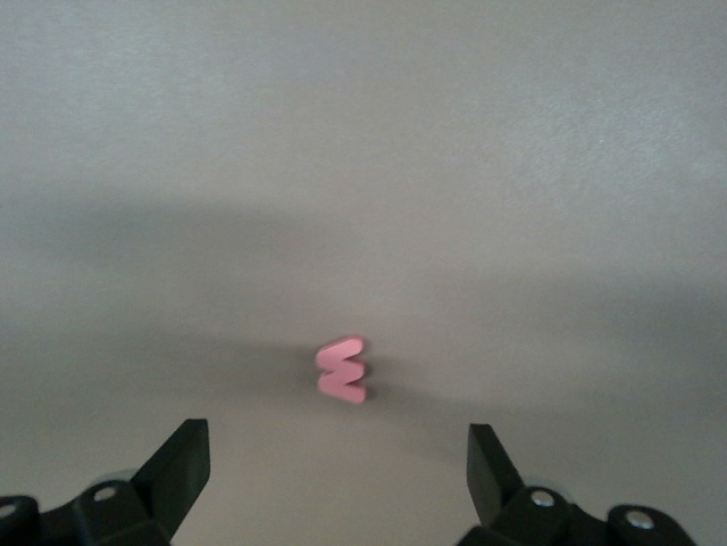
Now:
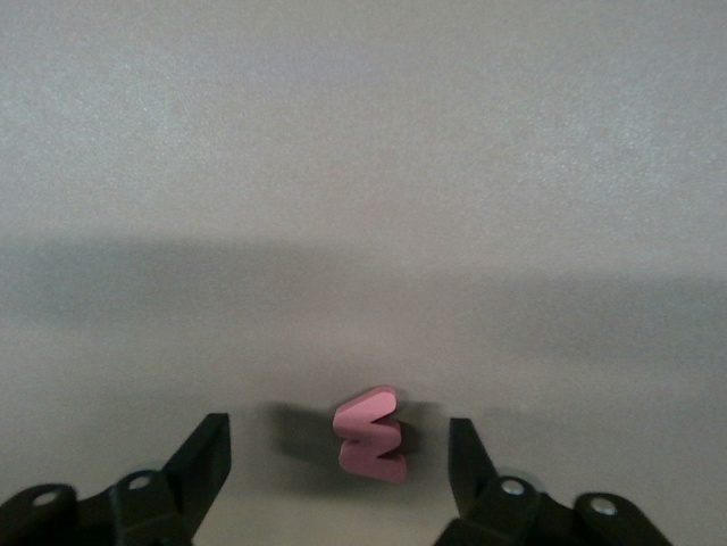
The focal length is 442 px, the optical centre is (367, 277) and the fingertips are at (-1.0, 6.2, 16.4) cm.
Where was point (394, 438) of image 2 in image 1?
[359, 372]
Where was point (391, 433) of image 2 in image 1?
[357, 368]
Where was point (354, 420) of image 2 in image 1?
[330, 356]
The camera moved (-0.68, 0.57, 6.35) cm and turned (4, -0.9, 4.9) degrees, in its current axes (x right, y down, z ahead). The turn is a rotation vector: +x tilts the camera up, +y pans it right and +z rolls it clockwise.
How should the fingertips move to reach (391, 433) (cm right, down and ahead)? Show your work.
Same point in image 1: (357, 368)
Lens distortion: small
Without the rotation = (357, 368) rotated by (-4, 0.9, -4.9) degrees = (373, 401)
Shift in y = 401 - 433 = -32 px
Pixels from centre = 401 - 277 = 124 px
Depth = (focal length * move down - pixels from centre * move ahead) / shift = (442 * 0.57 - 124 * 6.35) / (-32) = (251.94 - 787.4) / (-32) = -535.46 / (-32) = 16.7 cm
Right of the camera = (x - centre x) * depth / focal length = (391 - 367) * 16.7 / 442 = 0.9 cm
Down from the camera = (y - centre y) * depth / focal length = (433 - 277) * 16.7 / 442 = 5.9 cm
Offset = (right, down, depth) - fingertips = (0.9, 5.9, 16.7) - (-1.0, 6.2, 16.4) = (1.9, -0.3, 0.3) cm
If I closed now, would that point be between the fingertips? yes
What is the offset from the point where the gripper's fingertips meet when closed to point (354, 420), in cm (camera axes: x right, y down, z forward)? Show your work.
Same point in image 1: (330, 356)
Lens distortion: small
Without the rotation = (330, 356) rotated by (-4, 0.9, -4.9) degrees = (345, 391)
Shift in y = 391 - 420 = -29 px
Pixels from centre = 391 - 277 = 114 px
Depth = (focal length * move down - pixels from centre * move ahead) / shift = (442 * 0.57 - 114 * 6.35) / (-29) = (251.94 - 723.9) / (-29) = -471.96 / (-29) = 16.3 cm
Right of the camera = (x - centre x) * depth / focal length = (354 - 367) * 16.3 / 442 = -0.5 cm
Down from the camera = (y - centre y) * depth / focal length = (420 - 277) * 16.3 / 442 = 5.3 cm
Offset = (right, down, depth) - fingertips = (-0.5, 5.3, 16.3) - (-1.0, 6.2, 16.4) = (0.5, -0.9, -0.1) cm
If I closed now, would that point be between the fingertips? yes
